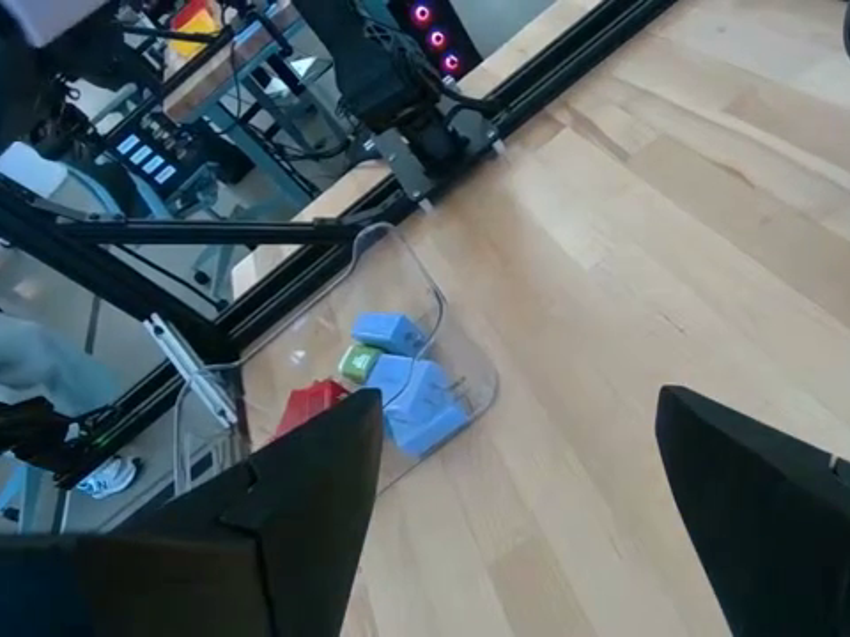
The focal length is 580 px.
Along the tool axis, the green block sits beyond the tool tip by 35.6 centimeters.
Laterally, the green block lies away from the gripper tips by 11.0 centimeters to the left.
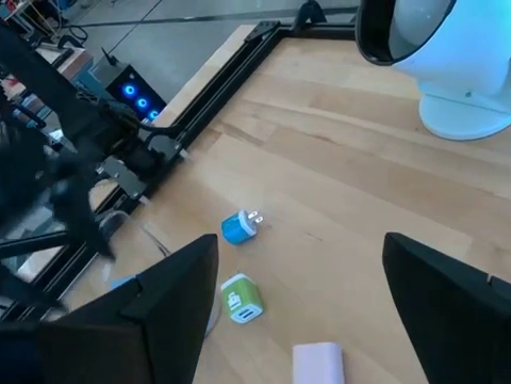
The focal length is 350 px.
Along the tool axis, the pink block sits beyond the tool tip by 13.0 centimeters.
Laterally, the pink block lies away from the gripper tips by 2.8 centimeters to the right.
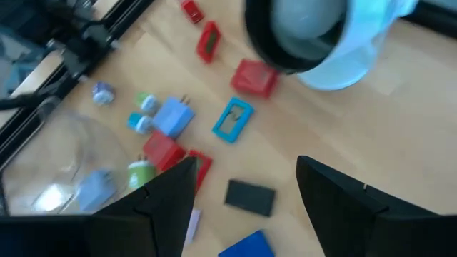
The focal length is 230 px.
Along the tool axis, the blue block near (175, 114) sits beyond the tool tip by 25.6 centimeters.
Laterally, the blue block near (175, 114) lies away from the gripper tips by 9.4 centimeters to the left.
